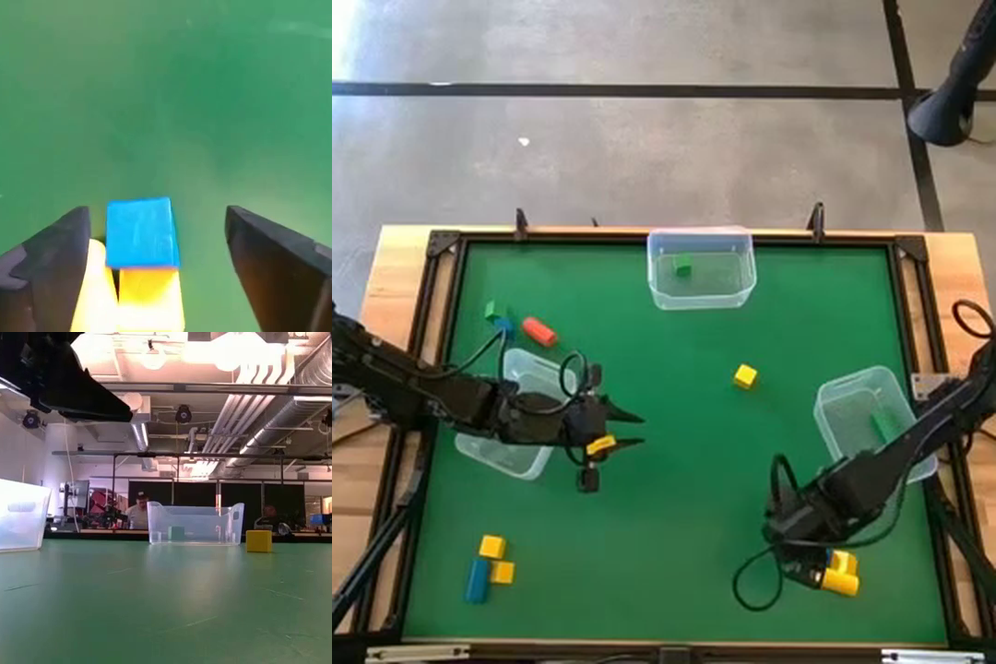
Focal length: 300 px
### What's the distance from my viewpoint to the spot at (x=187, y=261)?
Around 16.0 centimeters

### Do you think the spot at (x=243, y=51) or the spot at (x=255, y=184) is closer to the camera?
The spot at (x=243, y=51)

### Which one is more in the foreground, the spot at (x=185, y=274) or the spot at (x=196, y=16)?
The spot at (x=196, y=16)

### Could you estimate how far the spot at (x=143, y=65) is from the camera?
Around 12.1 centimeters

